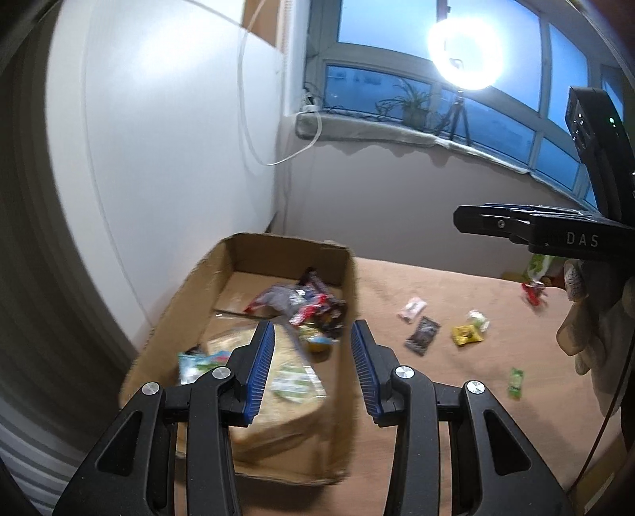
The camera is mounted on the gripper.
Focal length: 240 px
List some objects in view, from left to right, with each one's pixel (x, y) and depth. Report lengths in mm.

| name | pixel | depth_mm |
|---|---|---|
| cardboard box | [241, 266] | 332 |
| bread in plastic bag | [294, 397] | 170 |
| potted plant | [414, 104] | 987 |
| black candy wrapper | [426, 330] | 268 |
| black tripod | [457, 110] | 595 |
| yellow candy | [462, 335] | 262 |

